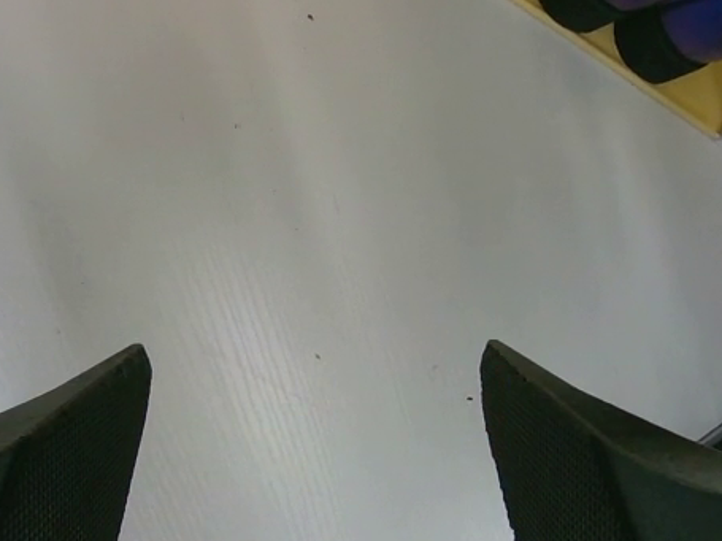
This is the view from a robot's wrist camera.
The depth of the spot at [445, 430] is 407 mm.
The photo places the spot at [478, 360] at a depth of 419 mm.
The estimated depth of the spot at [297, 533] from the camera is 357 mm.
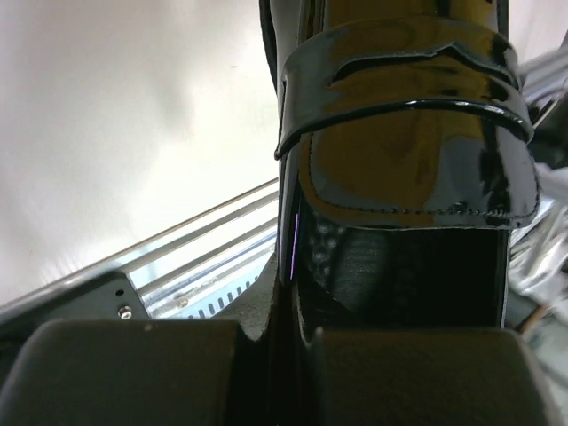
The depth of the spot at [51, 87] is 189 mm.
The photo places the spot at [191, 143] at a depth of 257 mm.
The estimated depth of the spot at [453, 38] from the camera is 94 mm.
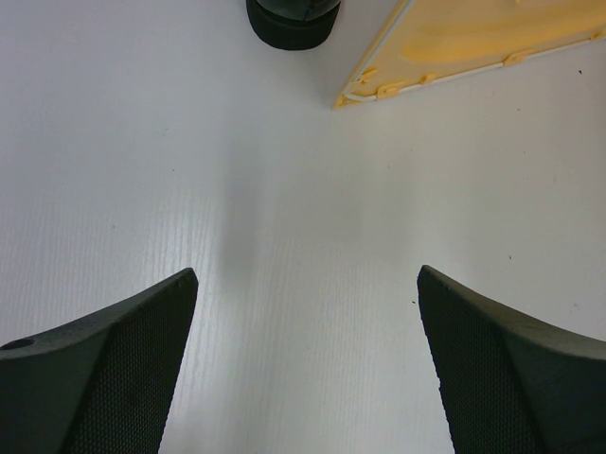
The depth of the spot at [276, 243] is 302 mm.
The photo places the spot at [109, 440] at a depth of 85 mm.
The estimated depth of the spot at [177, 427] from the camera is 286 mm.
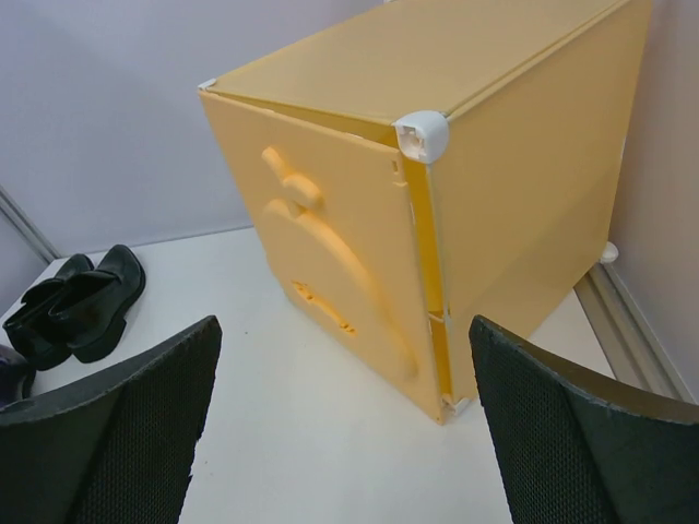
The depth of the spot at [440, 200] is 310 mm.
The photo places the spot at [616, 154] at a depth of 510 mm.
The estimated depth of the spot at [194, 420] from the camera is 122 mm.
